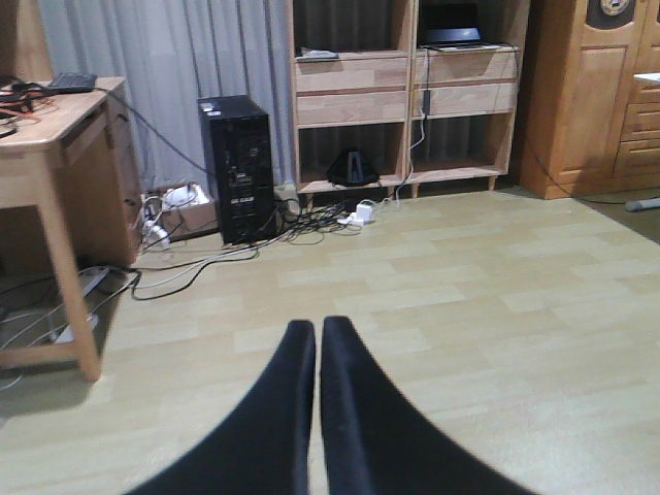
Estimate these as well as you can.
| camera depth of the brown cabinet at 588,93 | 8.3 feet |
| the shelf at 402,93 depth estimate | 8.3 feet |
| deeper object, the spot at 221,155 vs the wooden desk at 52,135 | the spot at 221,155 |
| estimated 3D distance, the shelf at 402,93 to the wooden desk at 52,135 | 5.5 feet |
